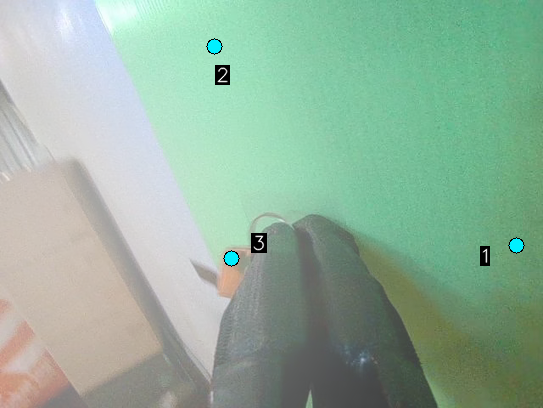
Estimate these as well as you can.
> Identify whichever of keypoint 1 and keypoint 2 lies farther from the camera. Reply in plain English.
Of keypoint 1 and keypoint 2, the one with the larger depth is keypoint 2.
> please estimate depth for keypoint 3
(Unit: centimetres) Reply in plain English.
In this image, the depth of keypoint 3 is roughly 12.2 cm.
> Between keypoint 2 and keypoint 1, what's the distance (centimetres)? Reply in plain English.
Between keypoint 2 and keypoint 1, the distance is 8.7 cm.
